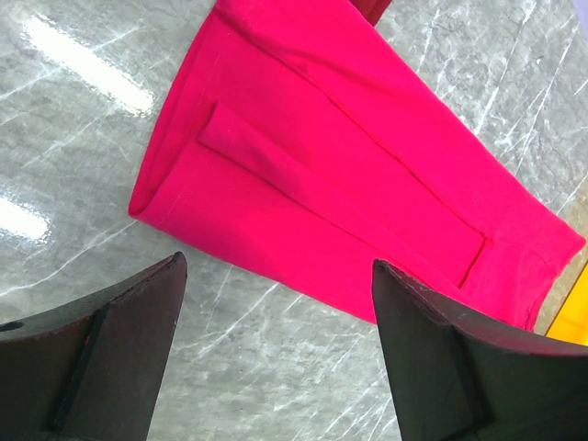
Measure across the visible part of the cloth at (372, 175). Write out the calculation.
Real size ≈ 23.4 cm
Endpoints: (316, 298), (418, 78)
Size in the image = √((418 - 316)² + (298 - 78)²) = 242 px
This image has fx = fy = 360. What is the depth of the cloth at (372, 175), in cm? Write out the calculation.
Depth = focal length · real size / size in the image = 360 · 23.4 / 242 = 34.8 cm
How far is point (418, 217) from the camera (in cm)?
40.4
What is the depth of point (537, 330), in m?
0.618
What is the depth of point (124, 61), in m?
0.239
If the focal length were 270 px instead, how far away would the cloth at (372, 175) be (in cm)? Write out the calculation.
Depth = focal length · real size / size in the image = 270 · 23.4 / 242 = 26.1 cm
